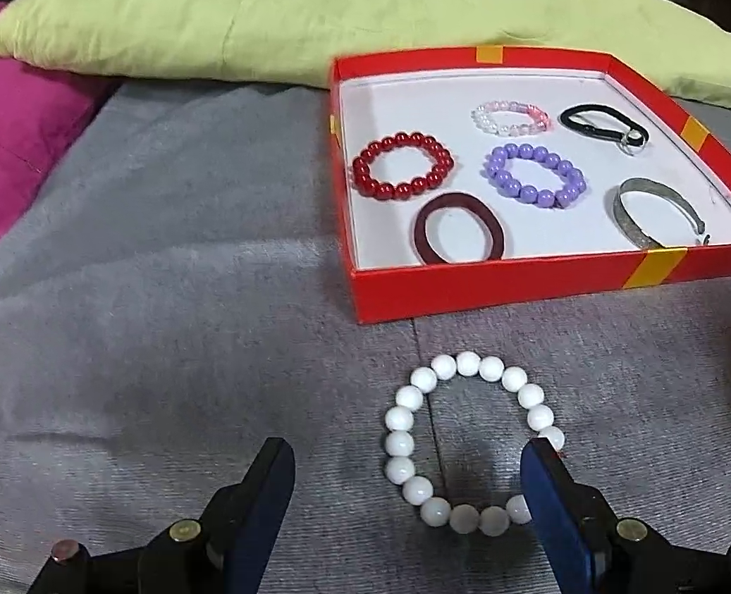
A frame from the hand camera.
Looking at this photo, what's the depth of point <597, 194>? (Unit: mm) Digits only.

221

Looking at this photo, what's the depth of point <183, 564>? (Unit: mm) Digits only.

63

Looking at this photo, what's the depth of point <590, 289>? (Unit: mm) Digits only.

175

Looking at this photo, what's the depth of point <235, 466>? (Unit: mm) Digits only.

143

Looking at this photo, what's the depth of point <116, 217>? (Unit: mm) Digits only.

259

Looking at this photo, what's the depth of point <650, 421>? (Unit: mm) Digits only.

136

